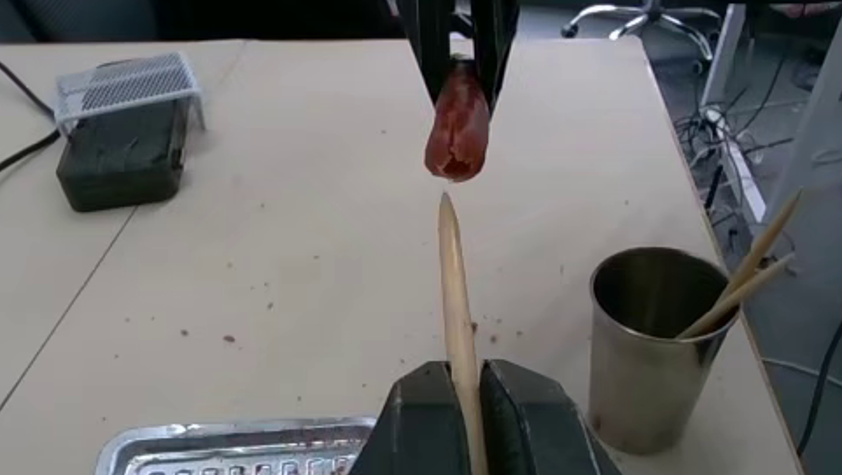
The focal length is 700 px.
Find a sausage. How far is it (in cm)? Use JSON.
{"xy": [456, 146], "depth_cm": 19.7}
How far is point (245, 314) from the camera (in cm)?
42.1
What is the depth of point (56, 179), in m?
0.561
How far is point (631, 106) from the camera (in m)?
0.599
